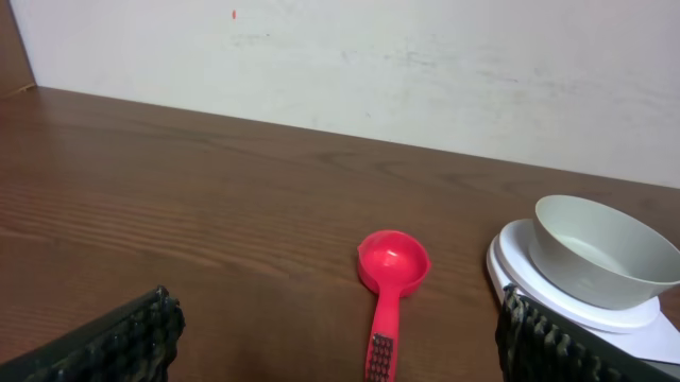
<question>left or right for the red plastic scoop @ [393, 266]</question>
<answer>right</answer>
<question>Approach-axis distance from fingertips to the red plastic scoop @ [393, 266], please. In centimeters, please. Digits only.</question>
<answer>19.6</answer>
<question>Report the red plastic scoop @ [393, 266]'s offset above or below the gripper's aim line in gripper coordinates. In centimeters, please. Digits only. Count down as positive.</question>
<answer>13.9</answer>
